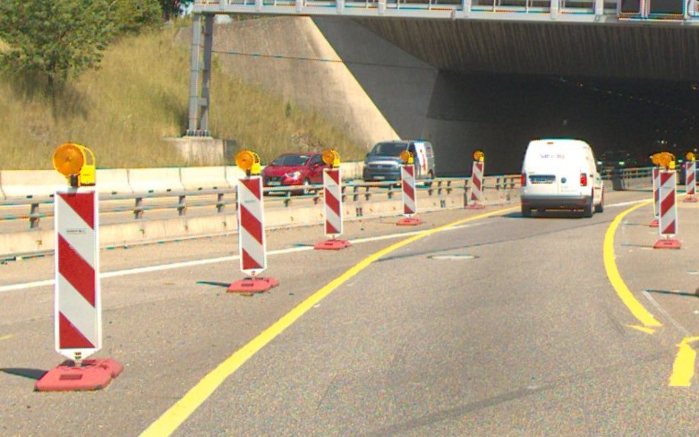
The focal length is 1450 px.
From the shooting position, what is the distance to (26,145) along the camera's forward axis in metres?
52.2

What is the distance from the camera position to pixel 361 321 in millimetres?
13370

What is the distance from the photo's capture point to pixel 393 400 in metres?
9.06

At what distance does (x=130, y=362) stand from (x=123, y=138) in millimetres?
48027

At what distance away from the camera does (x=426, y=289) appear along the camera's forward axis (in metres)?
16.5

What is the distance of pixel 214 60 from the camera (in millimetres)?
74182

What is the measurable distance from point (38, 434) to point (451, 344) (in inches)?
177

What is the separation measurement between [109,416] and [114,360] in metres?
1.72

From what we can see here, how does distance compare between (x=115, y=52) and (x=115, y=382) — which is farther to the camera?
(x=115, y=52)

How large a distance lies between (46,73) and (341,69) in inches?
952

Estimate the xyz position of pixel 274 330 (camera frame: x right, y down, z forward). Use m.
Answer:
(-0.63, 0.91, 12.48)

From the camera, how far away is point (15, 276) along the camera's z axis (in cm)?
1827

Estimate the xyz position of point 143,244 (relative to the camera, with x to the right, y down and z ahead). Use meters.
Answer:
(-3.35, 0.40, 24.03)

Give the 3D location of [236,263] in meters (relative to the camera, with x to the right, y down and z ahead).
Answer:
(-1.55, 0.59, 20.16)

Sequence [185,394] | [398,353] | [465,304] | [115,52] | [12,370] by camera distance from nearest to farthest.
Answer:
[185,394], [12,370], [398,353], [465,304], [115,52]

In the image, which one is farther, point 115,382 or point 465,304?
point 465,304

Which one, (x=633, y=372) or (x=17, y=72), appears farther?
(x=17, y=72)

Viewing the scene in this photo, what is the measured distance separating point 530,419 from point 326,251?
1475 cm

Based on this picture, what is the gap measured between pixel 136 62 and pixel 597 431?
62.0 metres

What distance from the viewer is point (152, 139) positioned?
59.2m

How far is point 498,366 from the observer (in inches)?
409

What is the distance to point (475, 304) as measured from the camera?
580 inches

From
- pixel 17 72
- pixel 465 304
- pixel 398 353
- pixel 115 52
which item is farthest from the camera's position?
pixel 115 52
